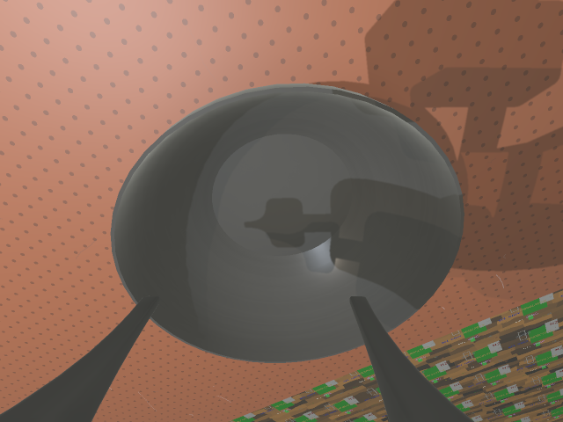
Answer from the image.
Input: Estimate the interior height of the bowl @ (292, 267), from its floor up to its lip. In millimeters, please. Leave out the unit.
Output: 62
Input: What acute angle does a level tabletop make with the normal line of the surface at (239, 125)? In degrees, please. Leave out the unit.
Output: 44
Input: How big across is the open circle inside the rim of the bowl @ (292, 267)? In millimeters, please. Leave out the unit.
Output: 161
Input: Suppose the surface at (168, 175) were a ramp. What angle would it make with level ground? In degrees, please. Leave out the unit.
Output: 56
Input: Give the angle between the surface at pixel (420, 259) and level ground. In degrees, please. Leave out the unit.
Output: 77
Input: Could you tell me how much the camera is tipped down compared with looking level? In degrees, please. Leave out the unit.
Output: 57
